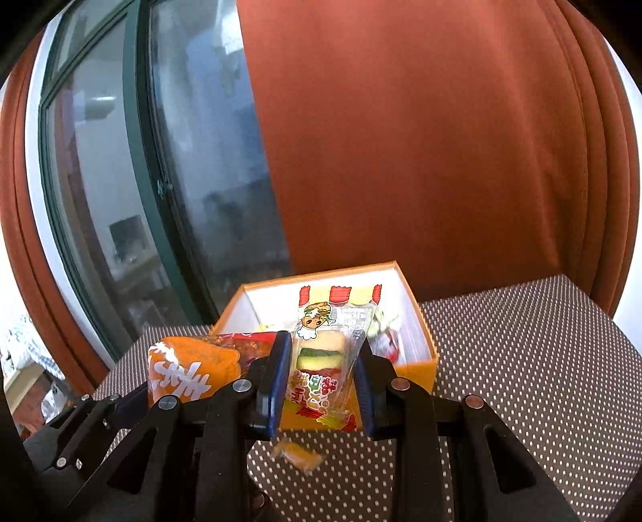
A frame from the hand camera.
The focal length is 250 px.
Q1. Find the depth of the point at (124, 331). I need it in inches. Format: JSON
A1. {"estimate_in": 38.7}

Q2. checking depth order, the point at (486, 306) or the point at (203, 273) nearer the camera? Format: JSON
A2. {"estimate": "point at (486, 306)"}

Q3. At which pixel can you see the box, and how far away, in inches? Format: JSON
A3. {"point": [425, 354], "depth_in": 9.0}

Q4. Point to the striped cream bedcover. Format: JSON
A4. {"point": null}

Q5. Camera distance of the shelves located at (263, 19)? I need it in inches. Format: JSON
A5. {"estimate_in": null}

